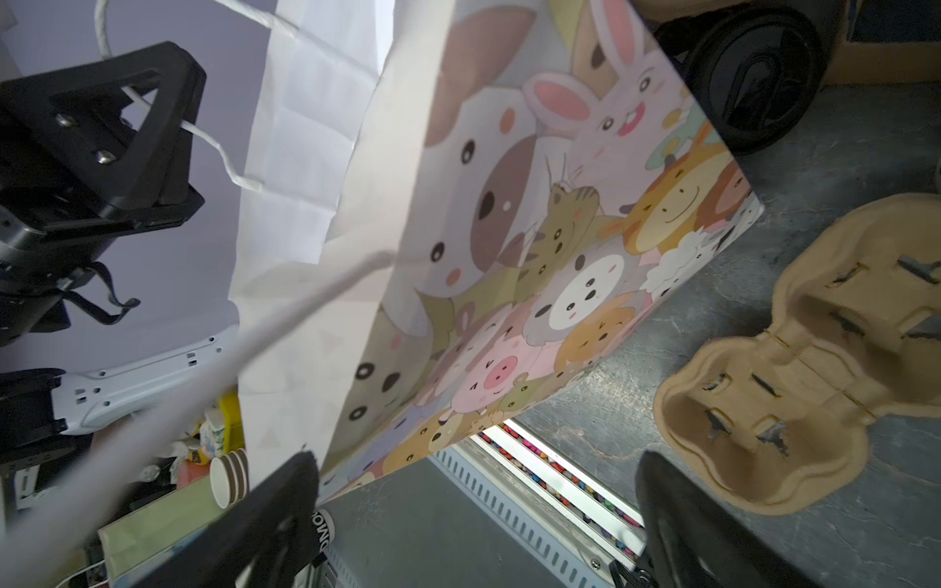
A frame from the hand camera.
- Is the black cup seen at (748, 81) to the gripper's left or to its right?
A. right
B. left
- A.
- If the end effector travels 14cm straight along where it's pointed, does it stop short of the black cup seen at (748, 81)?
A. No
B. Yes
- B.
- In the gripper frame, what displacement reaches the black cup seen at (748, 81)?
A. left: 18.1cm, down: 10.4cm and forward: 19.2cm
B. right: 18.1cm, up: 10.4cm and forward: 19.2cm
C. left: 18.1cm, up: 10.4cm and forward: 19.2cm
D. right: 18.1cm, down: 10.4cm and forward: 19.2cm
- B.
